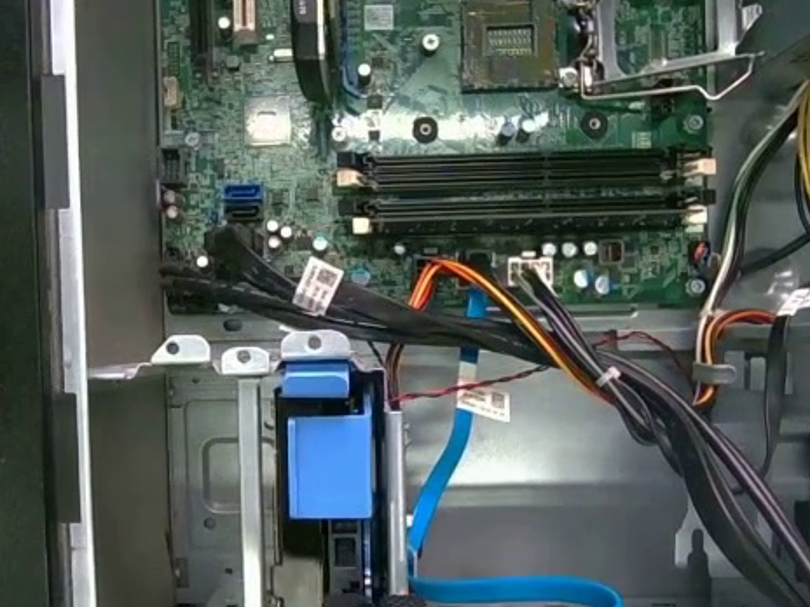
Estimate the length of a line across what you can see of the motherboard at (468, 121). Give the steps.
Actual size: about 24.2 cm
Edge pixels: (164, 121), (707, 121)
Size in the image = 707 - 164 = 543 px
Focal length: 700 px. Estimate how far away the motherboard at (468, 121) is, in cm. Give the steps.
Distance = focal length * actual size / size in the image = 700 * 24.2 / 543 = 31.2 cm
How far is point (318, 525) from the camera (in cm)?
18.1
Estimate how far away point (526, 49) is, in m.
0.308
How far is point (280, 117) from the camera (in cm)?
31.4
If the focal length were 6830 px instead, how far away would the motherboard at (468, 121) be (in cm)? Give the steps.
Distance = focal length * actual size / size in the image = 6830 * 24.2 / 543 = 304.4 cm
